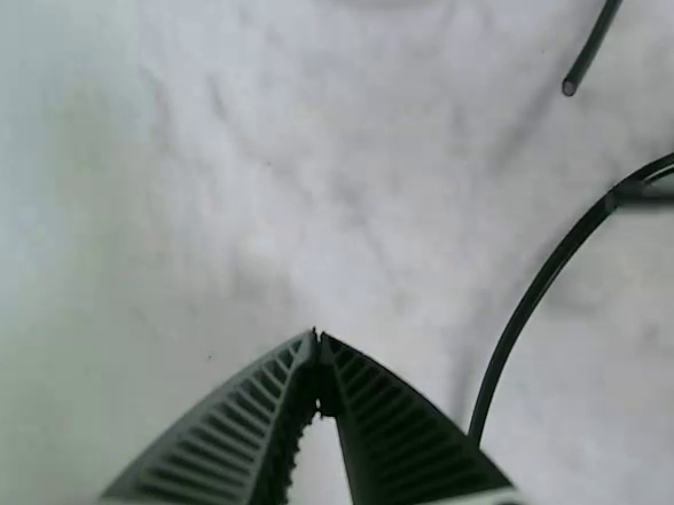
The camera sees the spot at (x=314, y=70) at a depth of 161 millimetres.
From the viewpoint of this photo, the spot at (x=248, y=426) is 92 millimetres away.
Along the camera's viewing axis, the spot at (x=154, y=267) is 172 millimetres out.
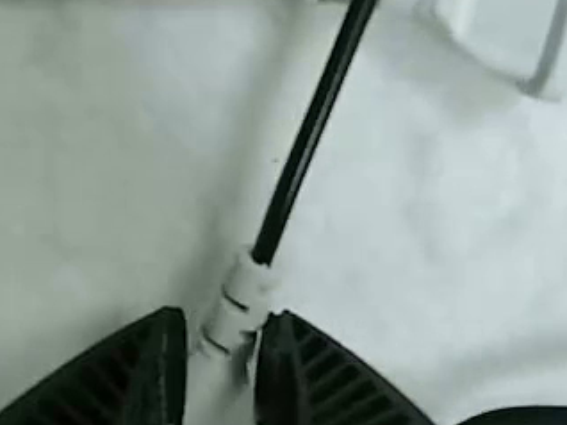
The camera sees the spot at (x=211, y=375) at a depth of 125 millimetres.
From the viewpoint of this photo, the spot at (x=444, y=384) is 132 millimetres away.
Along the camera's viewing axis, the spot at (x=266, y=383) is 119 millimetres out.
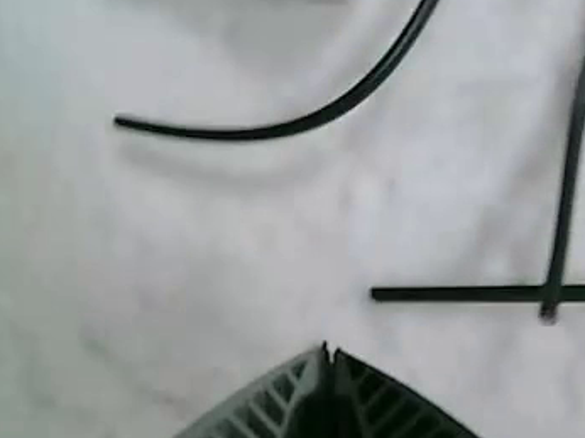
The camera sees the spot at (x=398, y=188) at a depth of 182 millimetres.
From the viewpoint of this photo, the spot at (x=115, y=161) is 204 millimetres away.
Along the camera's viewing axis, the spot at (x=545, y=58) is 172 millimetres out.
